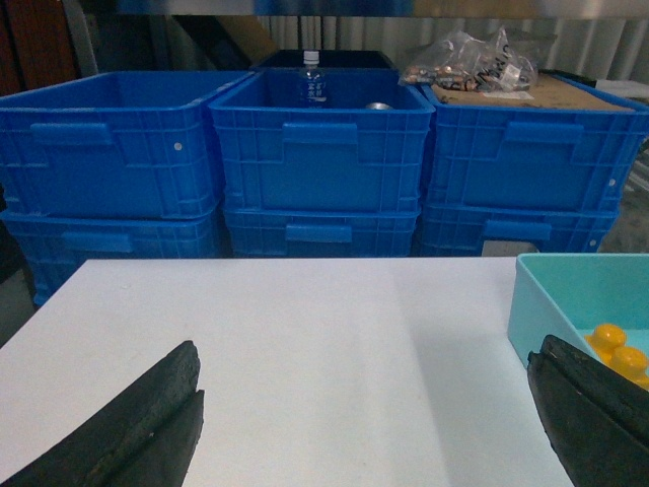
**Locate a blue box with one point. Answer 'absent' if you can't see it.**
529,305

